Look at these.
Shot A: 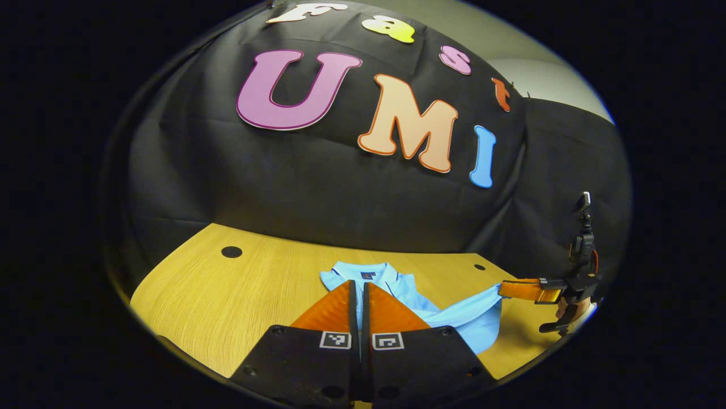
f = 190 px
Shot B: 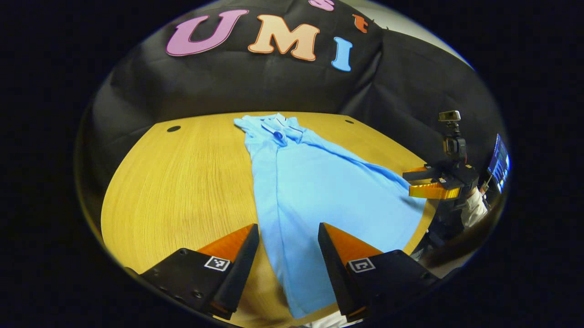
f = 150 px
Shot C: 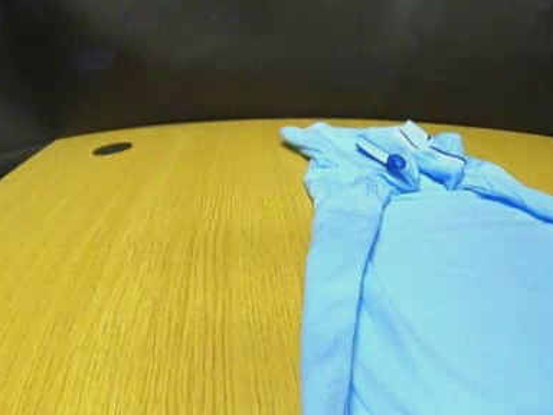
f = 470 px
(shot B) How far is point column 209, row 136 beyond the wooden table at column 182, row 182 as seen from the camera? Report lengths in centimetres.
15.1 centimetres.
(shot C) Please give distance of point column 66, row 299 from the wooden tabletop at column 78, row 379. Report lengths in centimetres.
8.1 centimetres.
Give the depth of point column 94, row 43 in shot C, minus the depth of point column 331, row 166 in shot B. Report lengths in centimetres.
38.0 centimetres.
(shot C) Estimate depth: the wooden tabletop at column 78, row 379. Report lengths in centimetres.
20.1 centimetres.
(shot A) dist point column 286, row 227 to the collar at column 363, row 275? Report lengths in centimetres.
28.5 centimetres.
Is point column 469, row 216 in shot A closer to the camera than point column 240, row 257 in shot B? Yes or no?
No.
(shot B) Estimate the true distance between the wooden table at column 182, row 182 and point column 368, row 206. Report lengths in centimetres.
32.1 centimetres.
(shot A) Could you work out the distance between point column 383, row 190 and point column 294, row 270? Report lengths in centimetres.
35.9 centimetres.
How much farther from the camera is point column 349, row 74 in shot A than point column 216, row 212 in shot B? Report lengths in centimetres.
22.9 centimetres.
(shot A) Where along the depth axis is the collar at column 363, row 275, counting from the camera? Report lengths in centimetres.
41.6 centimetres.
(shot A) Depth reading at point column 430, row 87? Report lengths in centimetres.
48.3 centimetres.
